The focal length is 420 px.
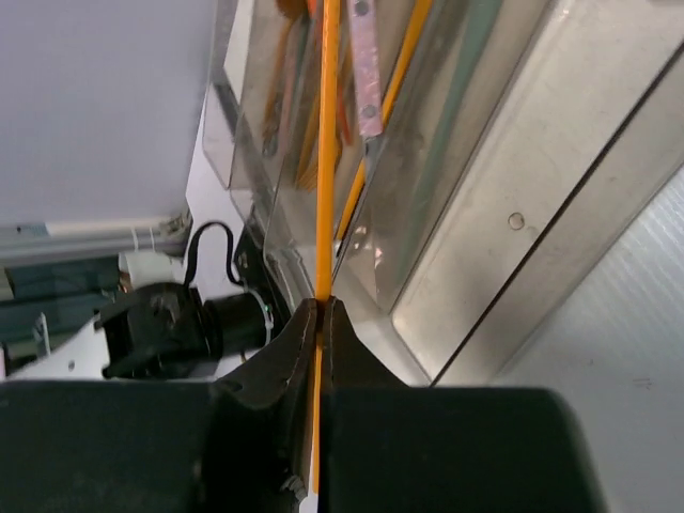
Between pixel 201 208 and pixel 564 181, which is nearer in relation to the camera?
pixel 564 181

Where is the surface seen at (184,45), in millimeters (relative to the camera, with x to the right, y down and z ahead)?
(-184, -253, 483)

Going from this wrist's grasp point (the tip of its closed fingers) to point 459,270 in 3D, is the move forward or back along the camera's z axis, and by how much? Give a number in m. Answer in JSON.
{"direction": "forward", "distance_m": 0.077}

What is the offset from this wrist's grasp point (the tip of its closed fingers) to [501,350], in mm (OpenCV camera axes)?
(87, 27, 61)

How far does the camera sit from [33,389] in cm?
3.4

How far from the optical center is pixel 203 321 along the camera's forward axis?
0.376 m

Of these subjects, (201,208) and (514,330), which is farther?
(201,208)

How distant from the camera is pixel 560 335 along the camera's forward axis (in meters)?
0.183

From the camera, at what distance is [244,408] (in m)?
0.042

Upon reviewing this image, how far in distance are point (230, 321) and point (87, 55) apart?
0.335 metres

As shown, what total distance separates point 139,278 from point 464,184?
2.320 ft

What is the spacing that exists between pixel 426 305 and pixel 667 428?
0.125 m

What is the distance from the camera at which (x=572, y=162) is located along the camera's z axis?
0.169m

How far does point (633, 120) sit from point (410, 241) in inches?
5.07

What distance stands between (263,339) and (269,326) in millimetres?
15

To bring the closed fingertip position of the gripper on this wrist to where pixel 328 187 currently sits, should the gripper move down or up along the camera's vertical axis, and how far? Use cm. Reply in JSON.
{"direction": "up", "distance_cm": 4.1}

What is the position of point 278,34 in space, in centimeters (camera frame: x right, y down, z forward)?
(-4.6, -16.5, 30.1)

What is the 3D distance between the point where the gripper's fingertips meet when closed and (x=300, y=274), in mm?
237

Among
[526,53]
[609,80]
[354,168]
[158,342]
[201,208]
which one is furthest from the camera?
[201,208]

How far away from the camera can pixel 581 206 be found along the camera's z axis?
0.168 metres

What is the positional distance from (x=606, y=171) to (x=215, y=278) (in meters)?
0.523

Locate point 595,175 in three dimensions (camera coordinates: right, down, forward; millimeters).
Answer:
(99, -34, 162)

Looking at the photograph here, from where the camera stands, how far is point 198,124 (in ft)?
1.923

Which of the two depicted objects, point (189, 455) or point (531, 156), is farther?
point (531, 156)

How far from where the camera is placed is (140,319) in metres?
0.347

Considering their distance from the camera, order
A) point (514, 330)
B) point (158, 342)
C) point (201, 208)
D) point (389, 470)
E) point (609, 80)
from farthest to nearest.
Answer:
point (201, 208) → point (158, 342) → point (514, 330) → point (609, 80) → point (389, 470)

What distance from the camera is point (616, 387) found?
166 millimetres
